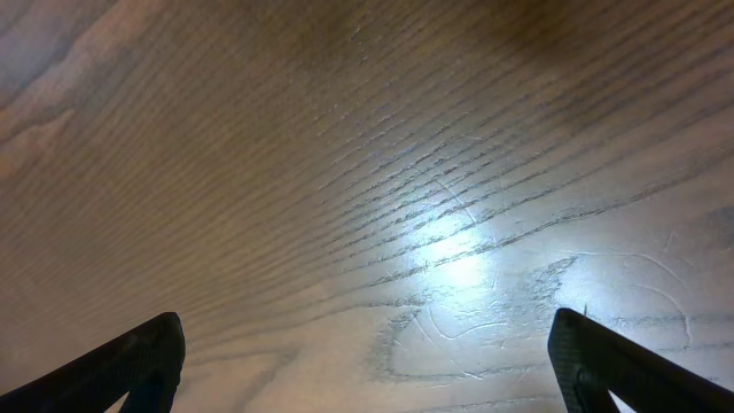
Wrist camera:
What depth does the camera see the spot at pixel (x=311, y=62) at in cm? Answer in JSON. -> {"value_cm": 15.3}
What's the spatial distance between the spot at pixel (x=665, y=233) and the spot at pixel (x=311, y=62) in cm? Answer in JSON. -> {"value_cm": 15.4}
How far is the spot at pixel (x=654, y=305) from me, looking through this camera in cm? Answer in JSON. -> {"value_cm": 15.4}
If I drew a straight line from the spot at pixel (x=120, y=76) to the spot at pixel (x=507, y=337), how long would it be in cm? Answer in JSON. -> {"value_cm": 22.9}
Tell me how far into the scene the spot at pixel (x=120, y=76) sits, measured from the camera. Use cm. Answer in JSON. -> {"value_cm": 18.2}
